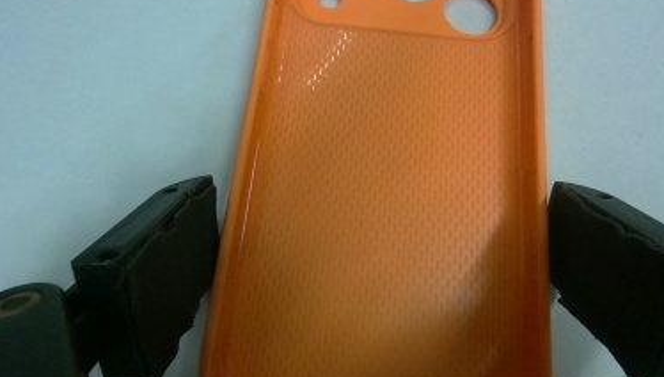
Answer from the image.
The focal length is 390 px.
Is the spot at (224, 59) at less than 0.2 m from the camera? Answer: Yes.
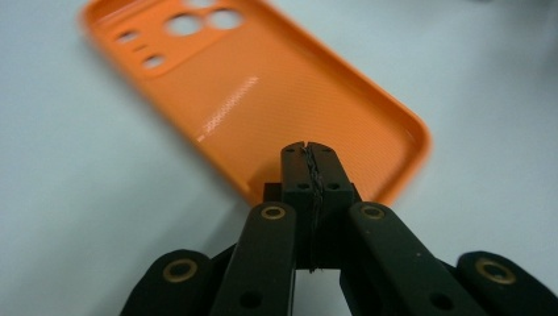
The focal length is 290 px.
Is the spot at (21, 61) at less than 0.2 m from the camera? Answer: Yes.
